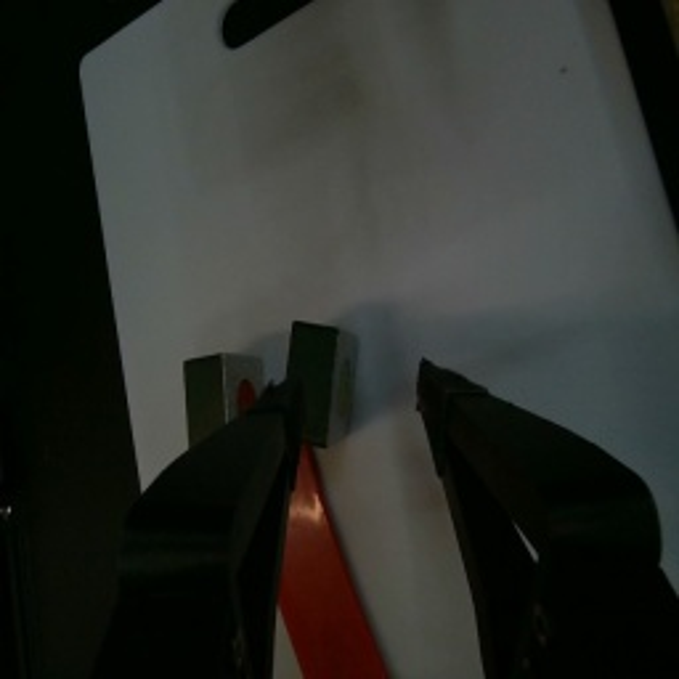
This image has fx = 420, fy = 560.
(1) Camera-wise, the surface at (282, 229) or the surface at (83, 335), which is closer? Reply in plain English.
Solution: The surface at (282, 229) and the surface at (83, 335) differ in depth, and the closer of them is the surface at (282, 229).
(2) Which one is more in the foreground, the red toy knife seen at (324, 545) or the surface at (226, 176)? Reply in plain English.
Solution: Checking the red toy knife seen at (324, 545) against the surface at (226, 176), the one with less depth is the red toy knife seen at (324, 545).
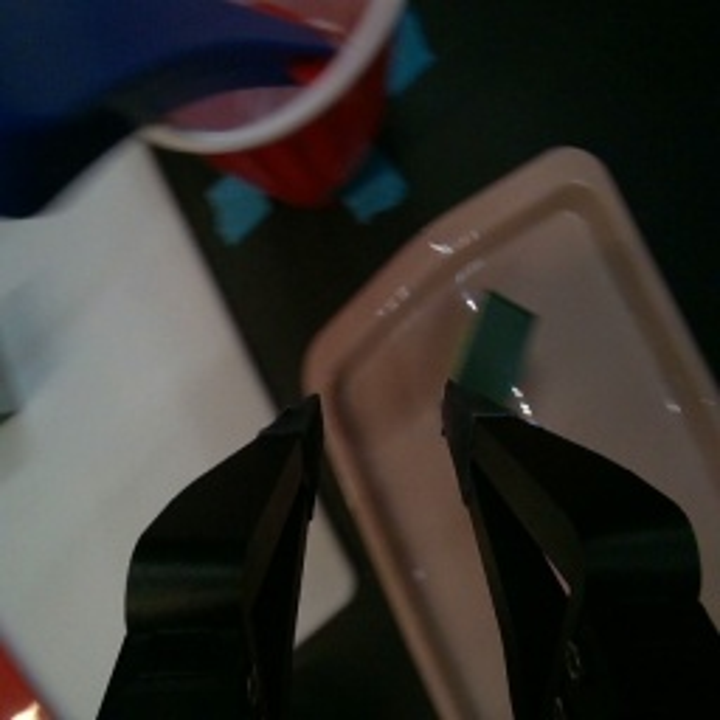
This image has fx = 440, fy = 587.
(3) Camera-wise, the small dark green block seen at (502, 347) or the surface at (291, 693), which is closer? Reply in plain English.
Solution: The small dark green block seen at (502, 347) and the surface at (291, 693) differ in depth, and the closer of them is the small dark green block seen at (502, 347).
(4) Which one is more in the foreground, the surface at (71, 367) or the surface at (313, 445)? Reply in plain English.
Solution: Checking the surface at (71, 367) against the surface at (313, 445), the one with less depth is the surface at (313, 445).
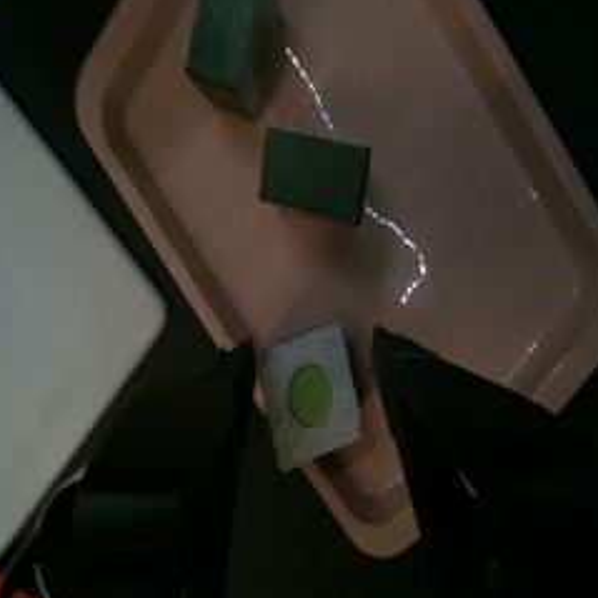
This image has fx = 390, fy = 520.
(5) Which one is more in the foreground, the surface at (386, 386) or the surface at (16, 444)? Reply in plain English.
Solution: Checking the surface at (386, 386) against the surface at (16, 444), the one with less depth is the surface at (386, 386).
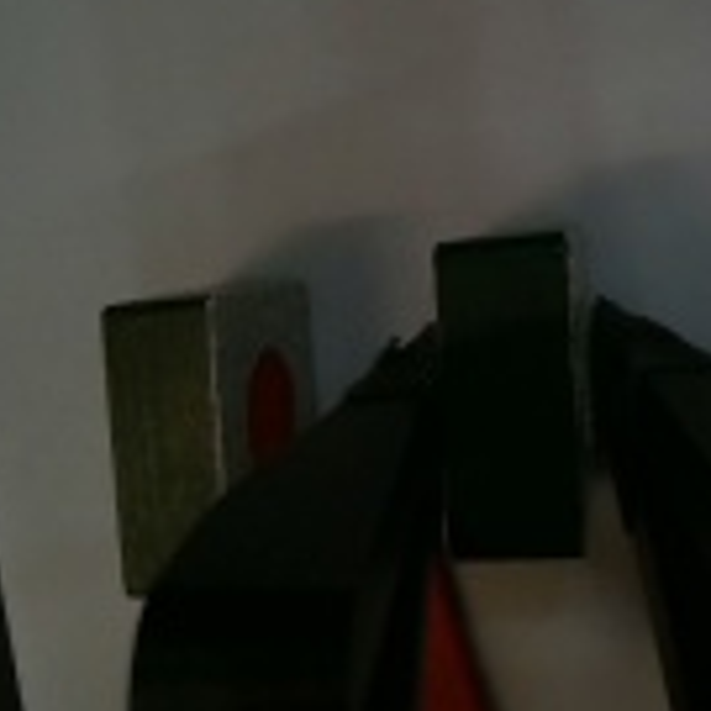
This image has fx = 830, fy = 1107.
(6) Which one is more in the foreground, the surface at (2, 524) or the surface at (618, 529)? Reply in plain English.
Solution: Checking the surface at (2, 524) against the surface at (618, 529), the one with less depth is the surface at (618, 529).
